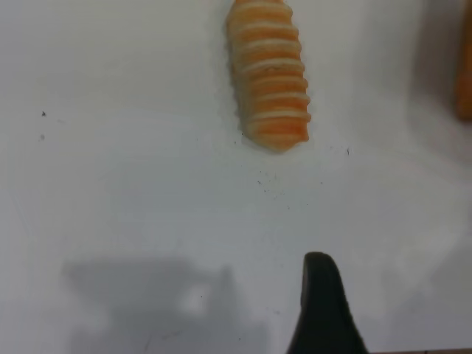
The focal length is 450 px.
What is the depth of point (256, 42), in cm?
39.1
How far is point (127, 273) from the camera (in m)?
0.372
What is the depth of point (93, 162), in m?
0.385
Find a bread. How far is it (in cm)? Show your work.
Pixel: (268, 66)
Edge pixels: (234, 80), (304, 68)
Apparent size = √((304 - 234)² + (80 - 68)²) = 71 px
Physical size ≈ 6.3 cm
Distance from the camera = focal length × physical size / apparent size = 450 × 6.3 / 71 = 39.9 cm
